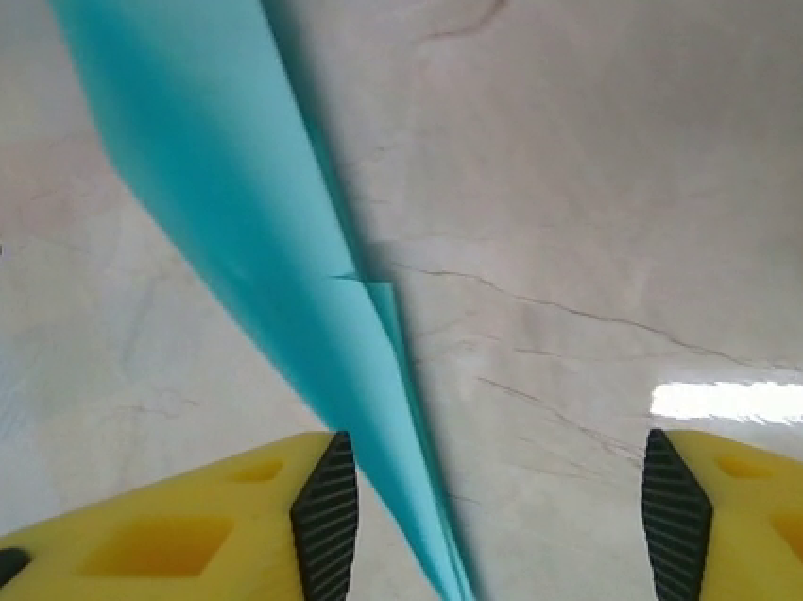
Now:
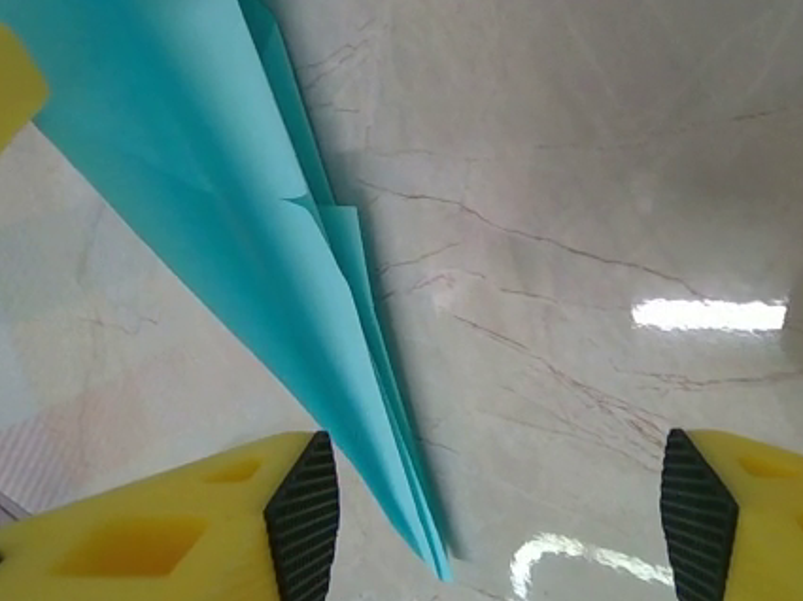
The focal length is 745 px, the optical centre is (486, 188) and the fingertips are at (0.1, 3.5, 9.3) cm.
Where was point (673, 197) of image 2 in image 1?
[653, 263]
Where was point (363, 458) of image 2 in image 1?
[397, 505]
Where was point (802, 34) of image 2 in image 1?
[741, 133]
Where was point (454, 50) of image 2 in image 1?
[469, 149]
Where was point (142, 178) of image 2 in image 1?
[201, 266]
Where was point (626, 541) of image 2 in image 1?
[633, 572]
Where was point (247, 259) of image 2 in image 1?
[292, 335]
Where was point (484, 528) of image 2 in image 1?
[508, 576]
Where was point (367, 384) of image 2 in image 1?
[403, 436]
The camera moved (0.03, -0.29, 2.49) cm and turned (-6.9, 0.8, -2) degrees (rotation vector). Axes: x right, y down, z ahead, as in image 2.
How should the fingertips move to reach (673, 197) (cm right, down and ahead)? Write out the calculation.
Match in image 1: (653, 263)
Lens distortion: small
Corrected for the turn = (653, 263) rotated by (6.9, -0.8, 2) degrees = (640, 179)
Parallax in x = 640 - 673 = -33 px
Pixels from centre = 640 - 486 = 154 px
Depth = (focal length * move right - pixels from centre * move ahead) / parallax = (745 * 0.03 - 154 * 2.49) / (-33) = (22.35 - 383.46) / (-33) = -361.11 / (-33) = 10.9 cm
Right of the camera = (x - centre x) * depth / focal length = (673 - 486) * 10.9 / 745 = 2.7 cm
Down from the camera = (y - centre y) * depth / focal length = (197 - 188) * 10.9 / 745 = 0.1 cm
From the fingertips = (right, down, depth) - fingertips = (2.7, 0.1, 10.9) - (0.1, 3.5, 9.3) = (2.6, -3.4, 1.6) cm
Between the fingers? no
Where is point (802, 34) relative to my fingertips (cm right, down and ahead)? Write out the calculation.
Match in image 1: (741, 133)
Lens distortion: small
Corrected for the turn = (741, 133) rotated by (6.9, -0.8, 2) degrees = (737, 51)
Parallax in x = 737 - 802 = -65 px
Pixels from centre = 737 - 486 = 251 px
Depth = (focal length * move right - pixels from centre * move ahead) / parallax = (745 * 0.03 - 251 * 2.49) / (-65) = (22.35 - 624.99) / (-65) = -602.64 / (-65) = 9.3 cm
Right of the camera = (x - centre x) * depth / focal length = (802 - 486) * 9.3 / 745 = 3.9 cm
Down from the camera = (y - centre y) * depth / focal length = (34 - 188) * 9.3 / 745 = -1.9 cm
From the fingertips = (right, down, depth) - fingertips = (3.9, -1.9, 9.3) - (0.1, 3.5, 9.3) = (3.8, -5.4, 0.0) cm
Between the fingers? no
